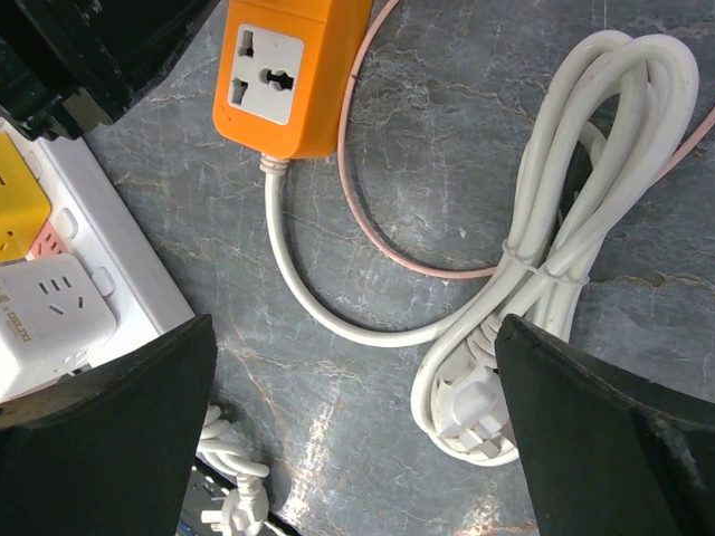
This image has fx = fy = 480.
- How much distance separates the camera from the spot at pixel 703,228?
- The spot at pixel 703,228 sits about 16.8 centimetres away.
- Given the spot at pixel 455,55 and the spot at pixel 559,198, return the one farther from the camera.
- The spot at pixel 455,55, I'd say.
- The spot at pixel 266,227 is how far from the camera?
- The camera is 25.6 centimetres from the spot at pixel 266,227.
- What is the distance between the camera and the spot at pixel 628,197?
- Close to 14.8 centimetres.
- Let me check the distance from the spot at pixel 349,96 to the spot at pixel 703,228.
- 14.7 centimetres or so.
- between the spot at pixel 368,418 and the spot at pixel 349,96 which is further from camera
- The more distant is the spot at pixel 368,418.
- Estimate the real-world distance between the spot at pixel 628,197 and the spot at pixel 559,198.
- Close to 2.3 centimetres.
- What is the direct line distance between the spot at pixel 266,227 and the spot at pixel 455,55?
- 12.5 centimetres or so.
